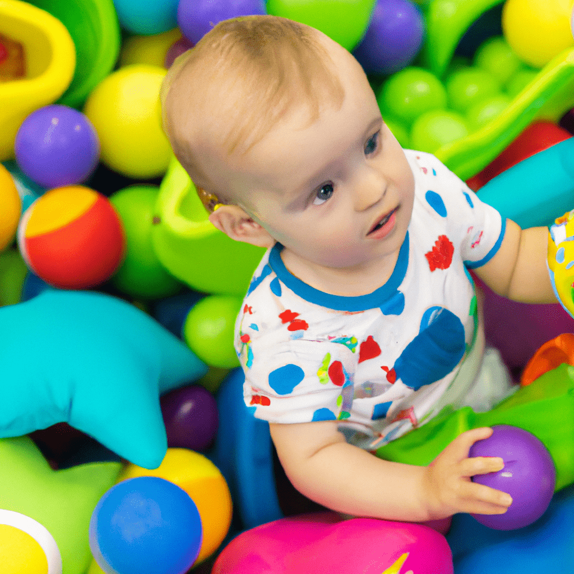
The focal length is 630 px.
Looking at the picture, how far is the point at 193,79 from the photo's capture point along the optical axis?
0.50 metres

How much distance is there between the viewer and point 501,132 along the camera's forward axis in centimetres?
82

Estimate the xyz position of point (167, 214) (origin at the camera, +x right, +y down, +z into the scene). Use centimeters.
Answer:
(-16, -10, 86)

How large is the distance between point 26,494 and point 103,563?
0.12 m

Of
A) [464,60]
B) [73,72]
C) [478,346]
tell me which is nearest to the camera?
[478,346]

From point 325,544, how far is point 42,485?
32cm

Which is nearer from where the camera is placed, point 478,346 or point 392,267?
point 392,267

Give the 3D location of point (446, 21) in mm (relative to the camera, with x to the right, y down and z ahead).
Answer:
(265, -442, 1043)

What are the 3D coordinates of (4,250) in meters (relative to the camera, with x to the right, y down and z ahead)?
(-0.44, -0.06, 0.99)

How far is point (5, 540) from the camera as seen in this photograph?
631mm

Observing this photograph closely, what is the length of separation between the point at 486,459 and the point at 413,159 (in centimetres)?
35

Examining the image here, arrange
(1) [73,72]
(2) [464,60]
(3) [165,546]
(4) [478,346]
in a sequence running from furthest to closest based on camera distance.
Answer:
(2) [464,60], (1) [73,72], (4) [478,346], (3) [165,546]

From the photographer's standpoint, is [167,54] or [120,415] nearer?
[120,415]

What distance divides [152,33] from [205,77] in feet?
2.04

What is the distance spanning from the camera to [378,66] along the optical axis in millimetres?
1068

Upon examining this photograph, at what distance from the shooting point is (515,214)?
0.81 metres

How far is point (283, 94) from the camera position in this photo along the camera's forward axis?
48 centimetres

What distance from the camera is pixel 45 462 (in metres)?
0.75

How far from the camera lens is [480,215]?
73 cm

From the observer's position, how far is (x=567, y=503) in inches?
24.6

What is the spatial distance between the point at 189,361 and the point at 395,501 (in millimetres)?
378

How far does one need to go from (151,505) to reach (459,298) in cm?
40

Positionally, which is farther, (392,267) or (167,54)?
(167,54)
